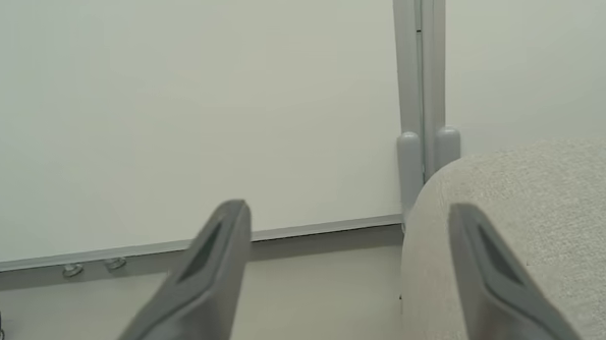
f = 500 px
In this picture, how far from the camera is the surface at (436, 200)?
It's 47.0 cm away.
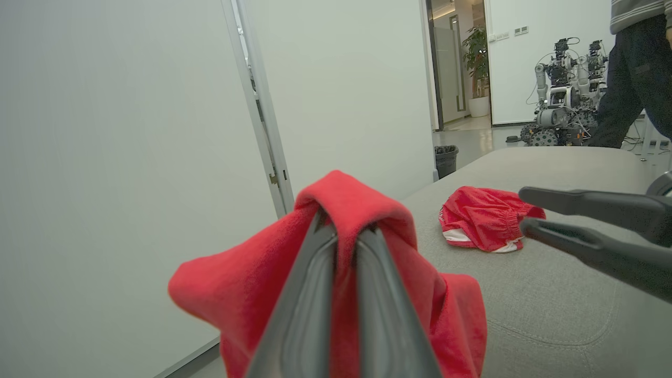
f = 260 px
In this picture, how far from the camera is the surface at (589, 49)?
It's 246.0 cm away.
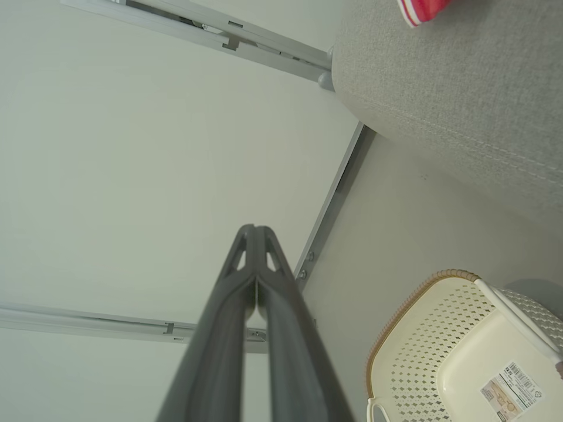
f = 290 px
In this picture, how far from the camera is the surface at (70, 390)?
It's 73.1 cm away.
